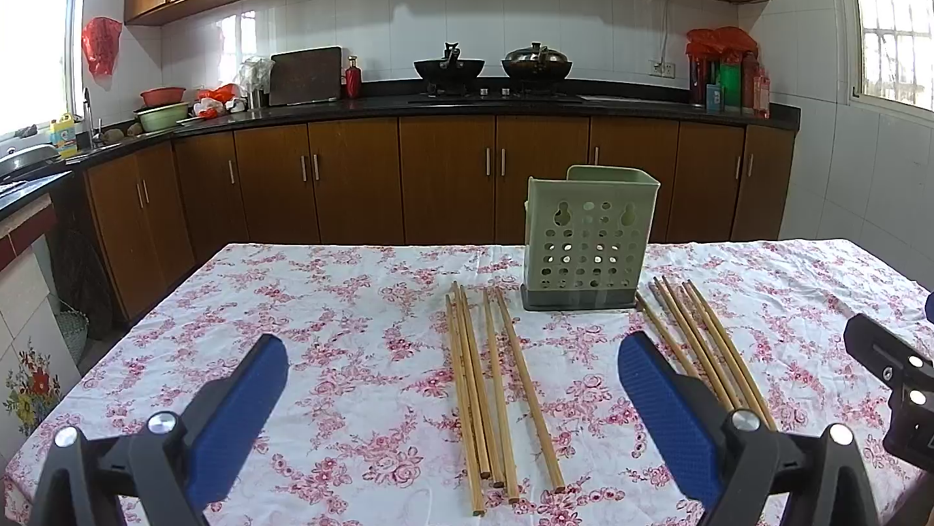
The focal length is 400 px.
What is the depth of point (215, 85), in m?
2.02
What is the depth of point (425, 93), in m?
1.88
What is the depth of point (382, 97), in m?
1.89
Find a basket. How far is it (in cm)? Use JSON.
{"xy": [589, 223], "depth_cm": 38.1}
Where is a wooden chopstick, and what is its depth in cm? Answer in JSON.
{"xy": [513, 338], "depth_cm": 36.5}
